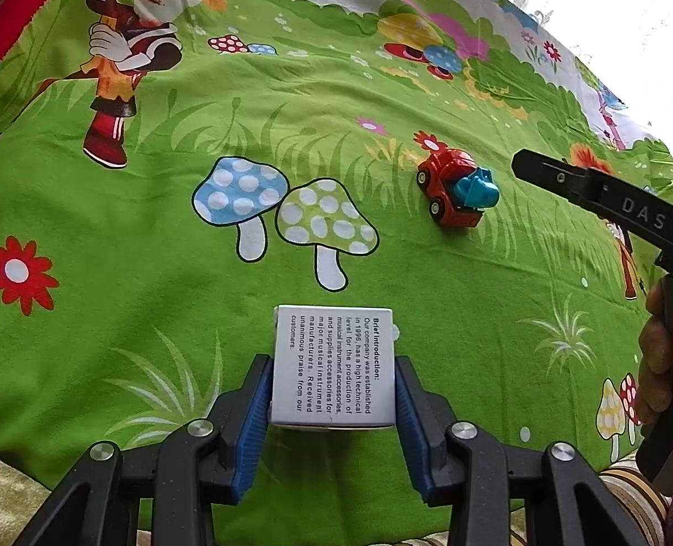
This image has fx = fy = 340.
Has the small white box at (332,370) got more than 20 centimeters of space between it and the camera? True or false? false
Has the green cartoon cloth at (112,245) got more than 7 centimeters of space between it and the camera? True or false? true
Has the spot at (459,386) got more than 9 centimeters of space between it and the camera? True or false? true
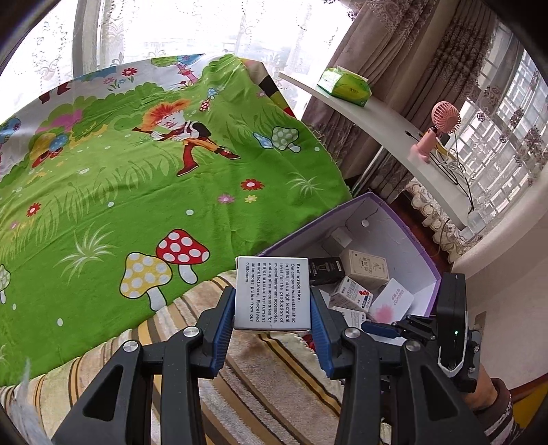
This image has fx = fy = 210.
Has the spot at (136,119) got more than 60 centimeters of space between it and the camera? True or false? false
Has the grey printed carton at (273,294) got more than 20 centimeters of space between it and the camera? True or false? false
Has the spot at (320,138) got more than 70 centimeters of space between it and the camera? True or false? true
